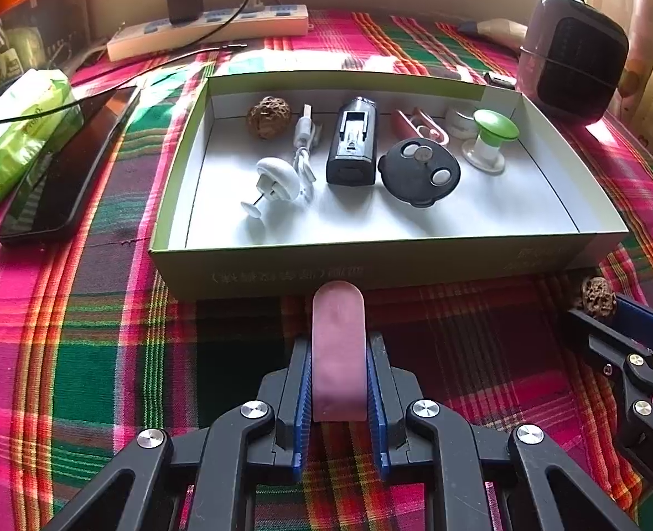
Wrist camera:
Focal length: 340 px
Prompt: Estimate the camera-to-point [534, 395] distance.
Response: approx. 12.6 centimetres

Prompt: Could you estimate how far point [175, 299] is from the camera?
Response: approx. 13.9 centimetres

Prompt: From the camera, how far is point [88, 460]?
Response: approx. 9.9 centimetres

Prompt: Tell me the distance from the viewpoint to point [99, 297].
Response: approx. 14.1 centimetres

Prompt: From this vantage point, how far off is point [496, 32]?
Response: approx. 38.2 centimetres

